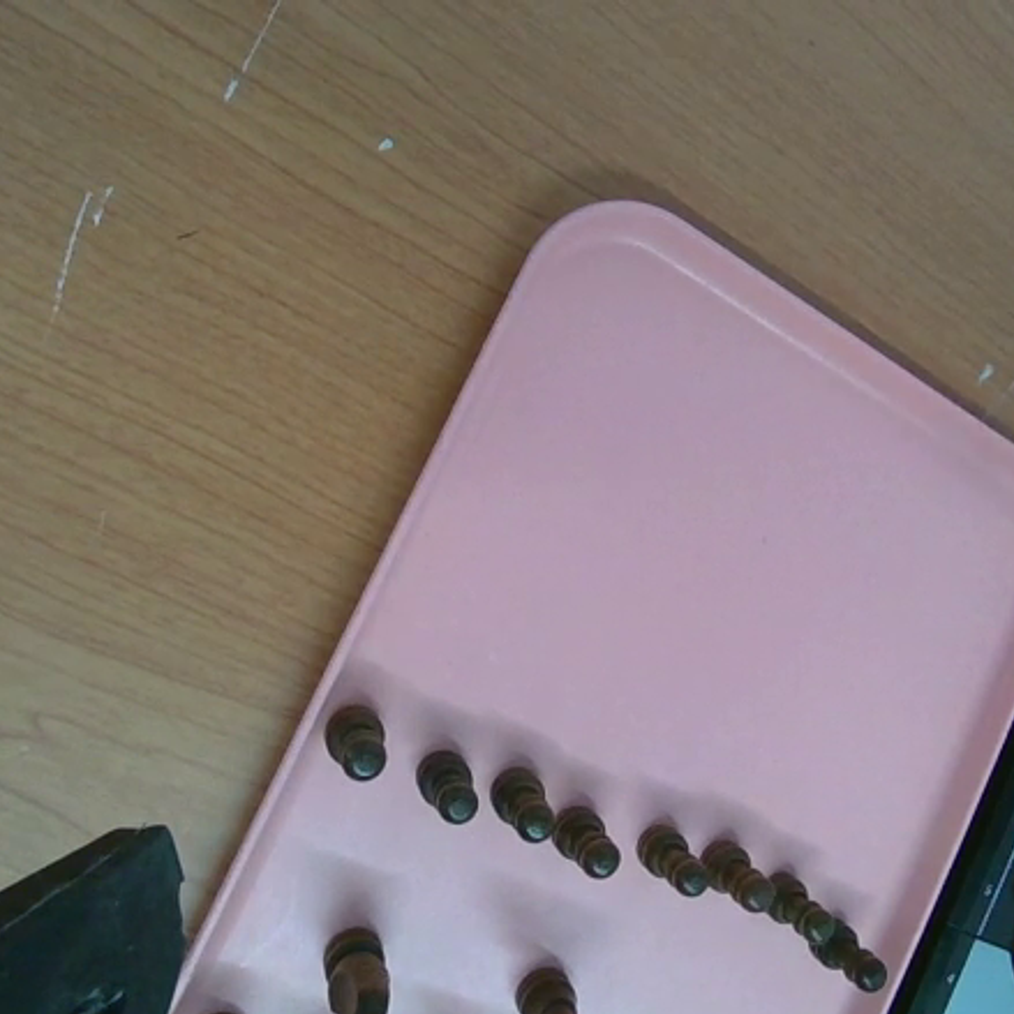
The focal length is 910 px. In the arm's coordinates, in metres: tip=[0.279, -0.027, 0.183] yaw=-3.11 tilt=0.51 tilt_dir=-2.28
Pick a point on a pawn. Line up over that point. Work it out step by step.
Pawn: pixel (444, 779)
Spot straight below the gripper: (388, 645)
Gap right in the image ≈ 0.013 m
Gap up in the image ≈ -0.035 m
Image right, in the arm's axes = (cos(yaw), sin(yaw)) = (cos(-3.11), sin(-3.11)) = (-1.000, -0.032)
Image up, in the arm's axes = (-sin(yaw), cos(yaw)) = (0.032, -1.000)
Move = gap right · image right + gap up · image up = 0.013 · (-1.000, -0.032) + (-0.035) · (0.032, -1.000) = (-0.014, 0.035) m
Goal = tip + move = (0.279, -0.027) + (-0.014, 0.035) = (0.265, 0.008) m
Distance to move = √((-0.014)² + 0.035²) = 0.038 m
Lined up already (within 0.02 m)? 0.038 ≥ 0.02, so no
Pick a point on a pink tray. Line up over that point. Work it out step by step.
Pink tray: pixel (710, 571)
Spot straight below the gripper: (388, 645)
Gap right in the image ≈ 0.100 m
Gap up in the image ≈ 0.018 m
Image right, in the arm's axes = (cos(yaw), sin(yaw)) = (cos(-3.11), sin(-3.11)) = (-1.000, -0.032)
Image up, in the arm's axes = (-sin(yaw), cos(yaw)) = (0.032, -1.000)
Move = gap right · image right + gap up · image up = 0.100 · (-1.000, -0.032) + 0.018 · (0.032, -1.000) = (-0.099, -0.021) m
Goal = tip + move = (0.279, -0.027) + (-0.099, -0.021) = (0.180, -0.048) m
Distance to move = √((-0.099)² + (-0.021)²) = 0.101 m
Lined up already (within 0.02 m)? 0.101 ≥ 0.02, so no
